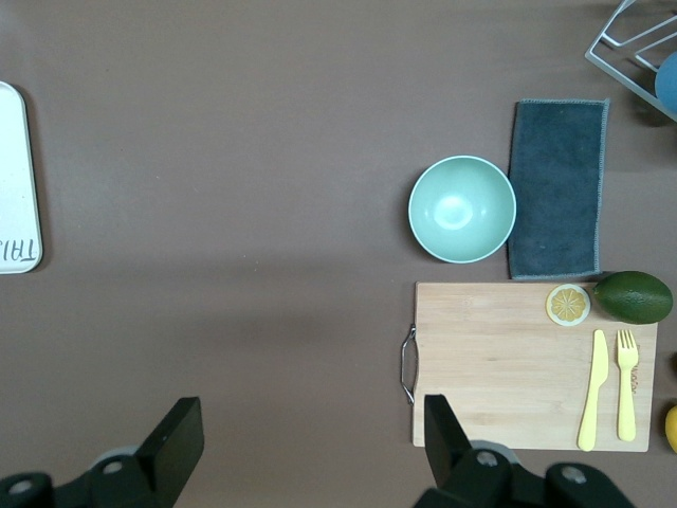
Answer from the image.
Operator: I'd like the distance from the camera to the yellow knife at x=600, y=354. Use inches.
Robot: 22.0 inches
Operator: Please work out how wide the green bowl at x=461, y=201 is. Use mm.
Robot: 132 millimetres
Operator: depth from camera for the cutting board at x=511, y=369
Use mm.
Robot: 566 millimetres
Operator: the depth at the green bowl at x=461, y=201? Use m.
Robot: 0.546 metres
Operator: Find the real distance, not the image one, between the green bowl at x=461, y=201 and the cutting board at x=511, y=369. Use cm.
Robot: 24.4 centimetres
